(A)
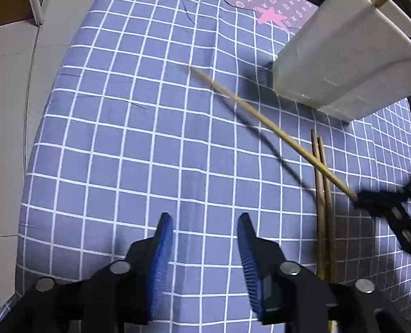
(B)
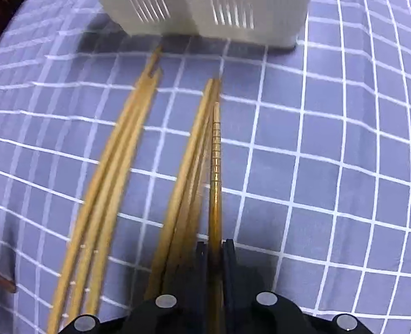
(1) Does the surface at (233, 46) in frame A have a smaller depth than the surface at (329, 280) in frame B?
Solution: no
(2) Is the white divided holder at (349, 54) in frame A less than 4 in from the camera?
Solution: no
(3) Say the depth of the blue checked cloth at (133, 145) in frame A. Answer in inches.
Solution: around 8.4 in
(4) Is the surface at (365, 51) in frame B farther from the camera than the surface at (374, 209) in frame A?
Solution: no
